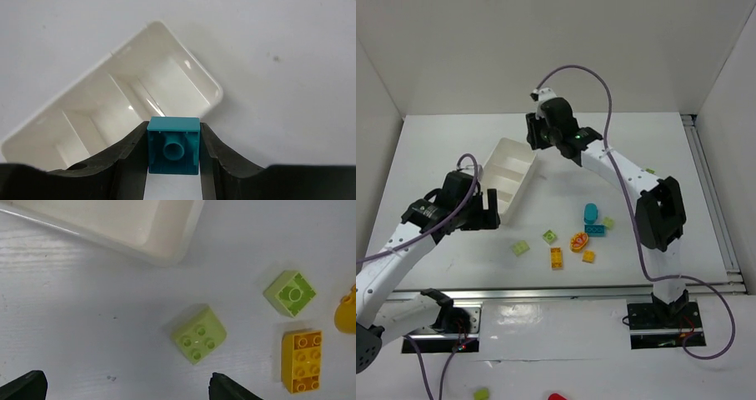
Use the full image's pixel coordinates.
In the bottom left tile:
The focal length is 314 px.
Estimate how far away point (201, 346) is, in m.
0.29
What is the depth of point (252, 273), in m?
0.30
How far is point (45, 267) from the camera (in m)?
0.27
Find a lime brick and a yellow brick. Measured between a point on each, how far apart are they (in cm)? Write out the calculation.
Lime brick: at (199, 333), depth ≈ 28.5 cm
Yellow brick: at (301, 360), depth ≈ 30.7 cm
Difference in the image plane ≈ 10.9 cm
Depth difference = 30.7 - 28.5 = 2.2 cm
Total distance = √(difference in the image plane² + depth difference²) = √(10.9² + 2.2²) = 11.1 cm
